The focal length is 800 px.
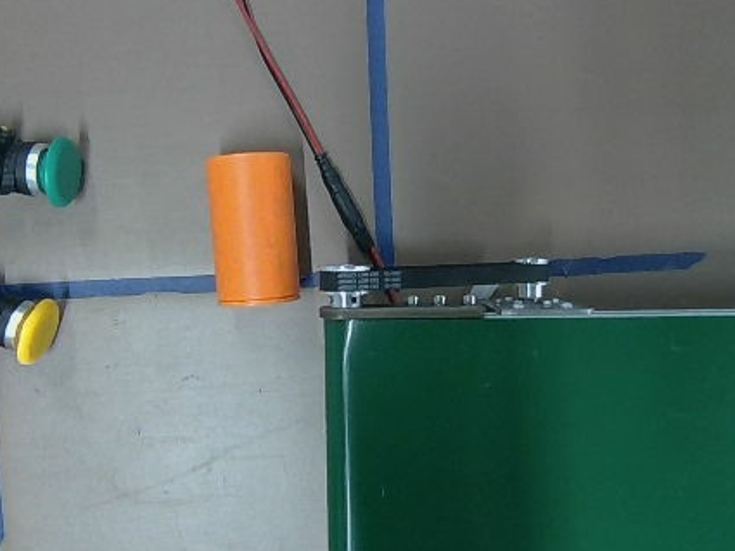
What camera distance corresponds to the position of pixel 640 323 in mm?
413

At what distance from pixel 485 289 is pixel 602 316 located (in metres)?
0.07

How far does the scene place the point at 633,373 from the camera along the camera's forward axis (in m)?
0.41

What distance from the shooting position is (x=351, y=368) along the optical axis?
409 mm

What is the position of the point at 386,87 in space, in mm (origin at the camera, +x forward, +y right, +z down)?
(472, 11, -110)

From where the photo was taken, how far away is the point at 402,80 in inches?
18.60

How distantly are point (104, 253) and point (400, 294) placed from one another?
0.586ft

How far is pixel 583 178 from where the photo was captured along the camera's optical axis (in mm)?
479

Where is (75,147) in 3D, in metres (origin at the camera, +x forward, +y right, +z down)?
(0.469, -0.171, -0.075)

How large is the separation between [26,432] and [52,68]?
0.715 ft

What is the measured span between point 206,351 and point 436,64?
218 millimetres

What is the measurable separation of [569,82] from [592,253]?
0.10 meters

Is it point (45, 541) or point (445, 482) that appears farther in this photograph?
point (45, 541)

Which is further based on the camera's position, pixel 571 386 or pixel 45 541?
pixel 45 541

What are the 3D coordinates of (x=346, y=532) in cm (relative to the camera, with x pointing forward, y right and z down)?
(41.1, -1.1, 13.4)

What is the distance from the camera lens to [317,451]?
1.593ft

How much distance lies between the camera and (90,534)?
1.591ft

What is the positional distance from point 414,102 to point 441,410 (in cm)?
18.2

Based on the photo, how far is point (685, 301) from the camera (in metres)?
0.49

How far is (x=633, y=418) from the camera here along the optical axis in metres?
0.41

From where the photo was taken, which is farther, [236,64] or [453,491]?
[236,64]
